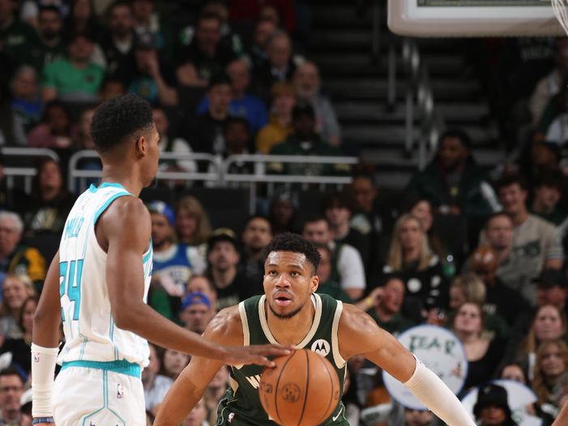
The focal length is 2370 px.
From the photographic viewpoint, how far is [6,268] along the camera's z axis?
18.8 m

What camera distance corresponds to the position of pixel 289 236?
10983 millimetres

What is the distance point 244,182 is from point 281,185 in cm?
35

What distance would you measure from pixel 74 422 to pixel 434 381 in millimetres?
2775

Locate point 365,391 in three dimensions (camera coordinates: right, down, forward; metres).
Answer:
(0.58, 1.29, 17.07)

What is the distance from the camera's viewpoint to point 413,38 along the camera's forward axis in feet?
79.5

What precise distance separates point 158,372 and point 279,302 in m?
6.54

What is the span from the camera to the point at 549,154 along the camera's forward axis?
69.3 ft

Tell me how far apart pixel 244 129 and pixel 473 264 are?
3221 millimetres

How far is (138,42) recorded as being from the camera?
22.5m

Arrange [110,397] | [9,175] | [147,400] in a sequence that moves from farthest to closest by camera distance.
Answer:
[9,175] → [147,400] → [110,397]

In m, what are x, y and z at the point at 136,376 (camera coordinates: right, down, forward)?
(-0.54, 0.59, 8.63)

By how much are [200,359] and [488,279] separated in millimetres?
8487

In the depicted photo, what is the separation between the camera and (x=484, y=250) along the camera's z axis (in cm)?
1905

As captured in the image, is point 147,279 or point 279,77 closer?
point 147,279

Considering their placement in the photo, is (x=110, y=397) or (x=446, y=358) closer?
(x=110, y=397)

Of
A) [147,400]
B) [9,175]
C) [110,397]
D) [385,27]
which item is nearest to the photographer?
[110,397]

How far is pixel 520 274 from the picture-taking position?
19476 millimetres

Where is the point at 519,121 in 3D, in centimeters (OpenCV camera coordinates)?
(236, -92, 2367)

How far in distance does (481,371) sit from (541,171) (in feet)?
12.5

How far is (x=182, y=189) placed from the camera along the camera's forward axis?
20062 mm

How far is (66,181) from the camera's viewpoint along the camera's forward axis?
20.2 metres

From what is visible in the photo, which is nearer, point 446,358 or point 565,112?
point 446,358
